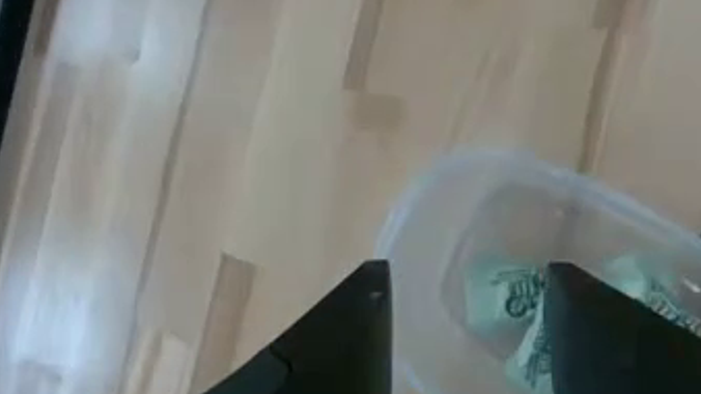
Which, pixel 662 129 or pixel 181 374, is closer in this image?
pixel 662 129

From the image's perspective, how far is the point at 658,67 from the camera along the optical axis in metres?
0.25

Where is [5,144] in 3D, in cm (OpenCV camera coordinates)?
(-21.2, -3.3, 43.2)

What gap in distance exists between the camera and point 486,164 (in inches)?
11.20

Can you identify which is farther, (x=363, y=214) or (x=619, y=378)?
(x=363, y=214)

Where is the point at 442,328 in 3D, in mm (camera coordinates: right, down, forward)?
(41, 57, 291)

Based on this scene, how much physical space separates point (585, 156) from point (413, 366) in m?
0.12

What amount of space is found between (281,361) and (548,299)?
47 millimetres

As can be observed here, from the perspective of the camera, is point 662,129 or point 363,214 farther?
point 363,214

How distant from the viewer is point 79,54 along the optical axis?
404 mm

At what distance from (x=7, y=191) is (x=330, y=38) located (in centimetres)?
23.8

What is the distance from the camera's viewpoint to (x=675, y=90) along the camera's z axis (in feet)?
0.82

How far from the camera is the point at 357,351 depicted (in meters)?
0.07

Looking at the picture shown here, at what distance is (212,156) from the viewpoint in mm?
355

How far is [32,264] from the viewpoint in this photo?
0.42 metres

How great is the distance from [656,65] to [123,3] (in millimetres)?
290

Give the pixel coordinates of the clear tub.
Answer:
[565, 229]

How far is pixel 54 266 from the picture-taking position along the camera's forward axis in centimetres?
40.7
